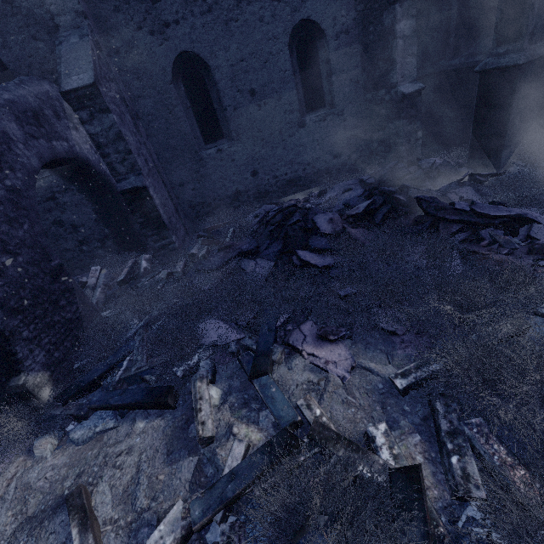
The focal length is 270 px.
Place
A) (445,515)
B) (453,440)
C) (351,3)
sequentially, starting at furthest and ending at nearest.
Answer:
1. (351,3)
2. (453,440)
3. (445,515)

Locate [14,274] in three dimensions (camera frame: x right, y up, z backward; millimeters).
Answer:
(-3665, -42, -3877)

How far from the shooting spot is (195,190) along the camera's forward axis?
25.7ft

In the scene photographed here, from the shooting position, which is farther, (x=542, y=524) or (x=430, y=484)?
(x=430, y=484)

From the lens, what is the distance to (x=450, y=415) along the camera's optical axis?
2518 mm

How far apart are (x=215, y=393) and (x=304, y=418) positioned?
3.84 feet

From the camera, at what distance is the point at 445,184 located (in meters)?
5.77

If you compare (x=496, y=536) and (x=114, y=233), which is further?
(x=114, y=233)

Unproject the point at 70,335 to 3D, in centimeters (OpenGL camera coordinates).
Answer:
(-337, -106, -455)

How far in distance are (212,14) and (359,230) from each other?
5774 millimetres

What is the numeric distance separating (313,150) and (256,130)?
5.64 ft

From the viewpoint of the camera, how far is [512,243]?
420 centimetres

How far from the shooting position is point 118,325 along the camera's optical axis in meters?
4.88

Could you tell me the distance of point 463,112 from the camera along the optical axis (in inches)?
269

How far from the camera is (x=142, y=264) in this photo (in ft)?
21.8

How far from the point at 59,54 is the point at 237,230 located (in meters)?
4.82

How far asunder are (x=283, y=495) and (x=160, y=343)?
2.63 meters

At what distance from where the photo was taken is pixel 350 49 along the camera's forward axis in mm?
6750

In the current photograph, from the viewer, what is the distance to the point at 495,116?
5281 mm

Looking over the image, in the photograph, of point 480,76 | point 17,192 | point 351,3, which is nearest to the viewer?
point 17,192

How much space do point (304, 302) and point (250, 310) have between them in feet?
2.90

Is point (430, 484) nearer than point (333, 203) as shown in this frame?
Yes

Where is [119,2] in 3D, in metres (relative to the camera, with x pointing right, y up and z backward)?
(-3.17, 5.62, -5.66)
